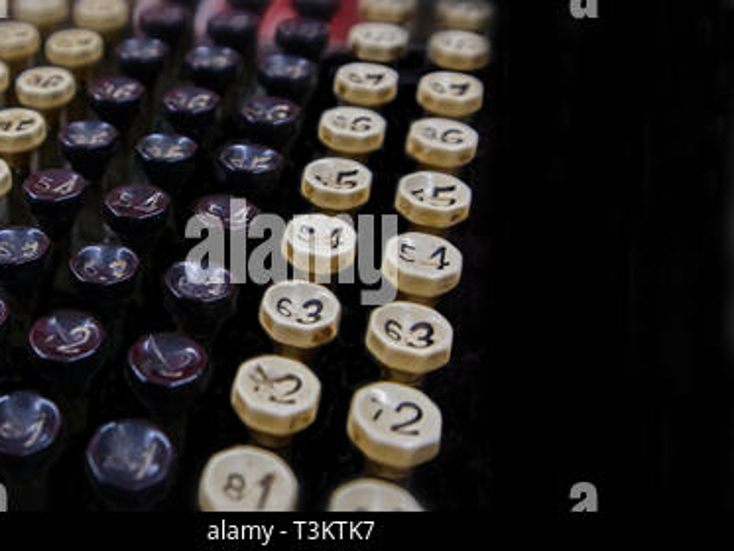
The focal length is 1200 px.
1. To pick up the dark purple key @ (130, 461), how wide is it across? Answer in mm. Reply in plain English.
It's about 13 mm across.
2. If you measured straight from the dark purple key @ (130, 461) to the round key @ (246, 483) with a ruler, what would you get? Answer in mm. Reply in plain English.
About 17 mm apart.
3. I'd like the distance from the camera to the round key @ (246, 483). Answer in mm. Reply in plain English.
About 174 mm from the camera.
